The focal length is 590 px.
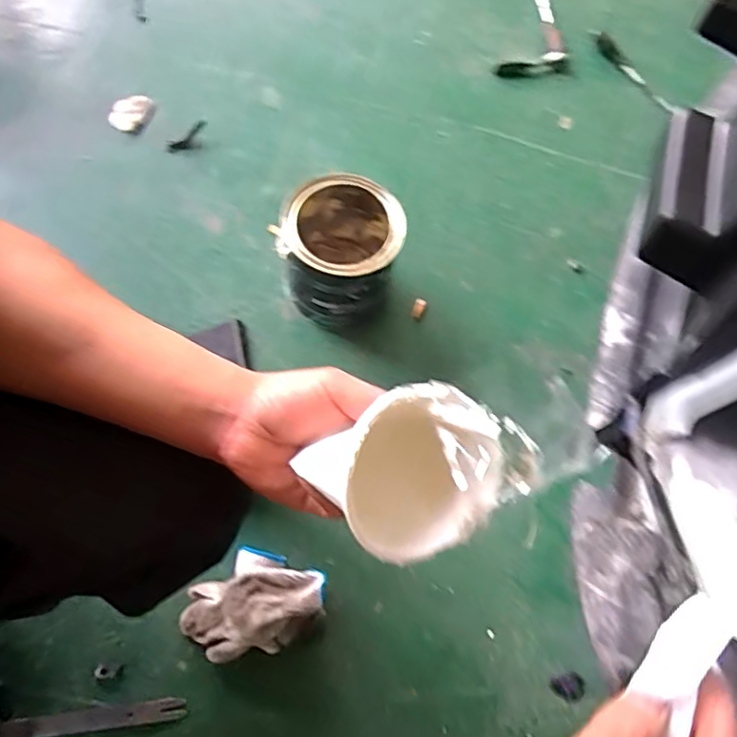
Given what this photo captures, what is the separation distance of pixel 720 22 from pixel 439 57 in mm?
672

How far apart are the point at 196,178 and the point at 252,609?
678mm

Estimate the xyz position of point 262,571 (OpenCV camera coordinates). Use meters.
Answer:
(-0.126, 0.242, 0.687)

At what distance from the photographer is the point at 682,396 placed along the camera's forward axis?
15.31 inches

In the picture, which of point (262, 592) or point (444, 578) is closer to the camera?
point (262, 592)

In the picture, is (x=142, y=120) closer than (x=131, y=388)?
No

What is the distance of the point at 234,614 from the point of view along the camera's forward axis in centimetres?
64.9

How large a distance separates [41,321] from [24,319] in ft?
0.033

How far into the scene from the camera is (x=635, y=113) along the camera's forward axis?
113.4 centimetres

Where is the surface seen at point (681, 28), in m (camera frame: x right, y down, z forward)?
(0.612, -0.665, 1.208)

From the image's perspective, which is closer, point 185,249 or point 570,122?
point 185,249

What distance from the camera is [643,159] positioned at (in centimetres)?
109.7

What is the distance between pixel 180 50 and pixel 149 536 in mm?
1010

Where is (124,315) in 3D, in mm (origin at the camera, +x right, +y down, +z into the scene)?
(-167, -36, 399)

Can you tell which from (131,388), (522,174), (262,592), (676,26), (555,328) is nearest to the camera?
(131,388)

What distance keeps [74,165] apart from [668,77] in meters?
1.082

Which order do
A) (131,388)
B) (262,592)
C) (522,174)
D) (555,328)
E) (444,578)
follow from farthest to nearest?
(522,174) > (555,328) > (444,578) > (262,592) > (131,388)

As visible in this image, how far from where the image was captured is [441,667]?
2.360ft

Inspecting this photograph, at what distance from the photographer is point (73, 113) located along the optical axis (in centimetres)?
106.1

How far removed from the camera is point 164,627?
694 millimetres

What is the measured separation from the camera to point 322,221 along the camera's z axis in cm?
91.0

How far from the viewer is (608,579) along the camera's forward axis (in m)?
0.621

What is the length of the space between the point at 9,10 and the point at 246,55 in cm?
47.2
